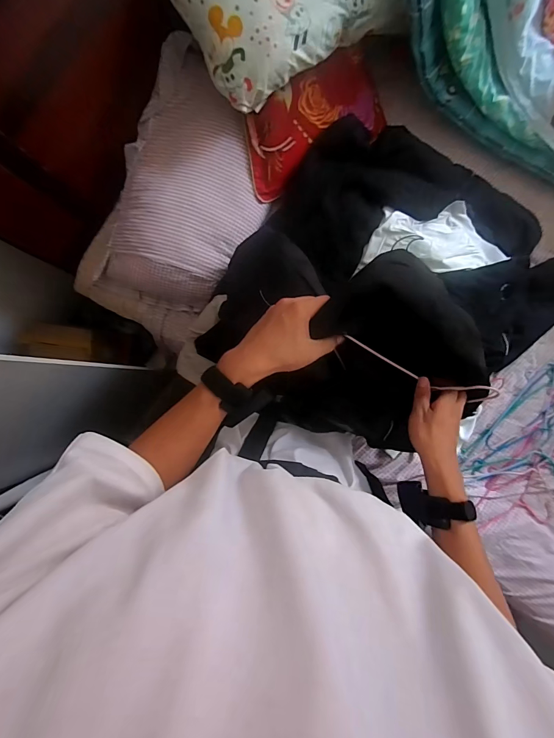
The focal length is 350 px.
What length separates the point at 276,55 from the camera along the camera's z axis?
2.620 feet

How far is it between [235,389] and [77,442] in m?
0.167

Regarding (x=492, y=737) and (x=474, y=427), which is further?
(x=474, y=427)

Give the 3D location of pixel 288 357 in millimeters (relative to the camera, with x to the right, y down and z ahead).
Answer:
(13, -14, 410)

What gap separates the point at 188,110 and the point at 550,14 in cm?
93.5

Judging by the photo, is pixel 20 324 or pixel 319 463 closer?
pixel 319 463

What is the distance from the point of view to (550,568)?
1.019m

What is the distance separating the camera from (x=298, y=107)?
925 millimetres

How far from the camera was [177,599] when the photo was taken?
8.02 inches

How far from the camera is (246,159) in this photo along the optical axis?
96.7 centimetres

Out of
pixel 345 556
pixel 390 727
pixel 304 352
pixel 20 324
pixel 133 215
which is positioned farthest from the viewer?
pixel 20 324

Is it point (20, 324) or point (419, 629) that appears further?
point (20, 324)

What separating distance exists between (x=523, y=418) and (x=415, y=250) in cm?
60.7

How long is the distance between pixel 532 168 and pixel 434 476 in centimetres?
103.9

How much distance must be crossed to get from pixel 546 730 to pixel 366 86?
134.1 centimetres

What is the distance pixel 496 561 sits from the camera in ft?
3.434

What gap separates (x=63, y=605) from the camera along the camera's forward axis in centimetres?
19.5

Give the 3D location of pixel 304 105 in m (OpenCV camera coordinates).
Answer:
(0.072, -0.694, 0.928)

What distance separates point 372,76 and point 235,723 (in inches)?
53.71

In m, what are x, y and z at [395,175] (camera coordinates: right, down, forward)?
(0.304, -0.494, 0.901)

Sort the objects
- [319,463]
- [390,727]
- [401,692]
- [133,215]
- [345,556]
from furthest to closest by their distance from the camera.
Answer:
[133,215]
[319,463]
[345,556]
[401,692]
[390,727]

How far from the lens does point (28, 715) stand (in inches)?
5.63

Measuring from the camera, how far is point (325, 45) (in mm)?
838
